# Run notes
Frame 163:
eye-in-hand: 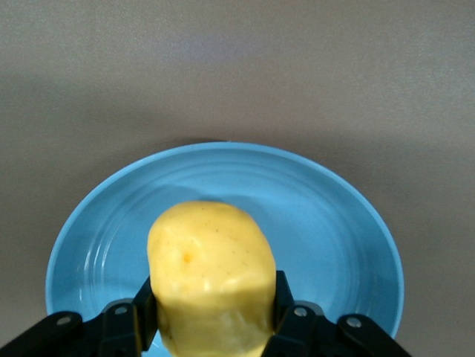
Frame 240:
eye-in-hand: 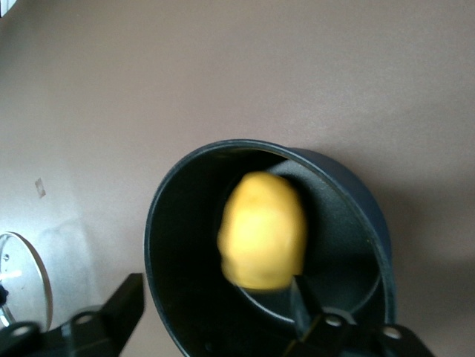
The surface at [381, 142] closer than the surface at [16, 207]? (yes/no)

Yes.

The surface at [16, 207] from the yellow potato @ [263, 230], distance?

Straight-line distance, the surface at [16, 207] to the yellow potato @ [263, 230]: 0.52 m.

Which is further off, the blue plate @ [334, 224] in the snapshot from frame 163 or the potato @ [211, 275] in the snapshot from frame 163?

Comparing how far the blue plate @ [334, 224] in the snapshot from frame 163 and the potato @ [211, 275] in the snapshot from frame 163 are from the camera, the farther is the blue plate.

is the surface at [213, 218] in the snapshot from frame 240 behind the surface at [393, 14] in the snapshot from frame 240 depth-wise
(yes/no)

Yes.

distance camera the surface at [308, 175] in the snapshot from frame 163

The camera's distance to the surface at [308, 175] in the snapshot from frame 163 comes out to 0.15 m.

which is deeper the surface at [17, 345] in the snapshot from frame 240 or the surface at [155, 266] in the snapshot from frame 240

Of the surface at [17, 345] in the snapshot from frame 240 and the surface at [155, 266] in the snapshot from frame 240, the one with the larger depth is the surface at [155, 266] in the snapshot from frame 240.

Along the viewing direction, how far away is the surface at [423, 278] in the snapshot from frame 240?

The surface at [423, 278] in the snapshot from frame 240 is at a depth of 0.20 m.

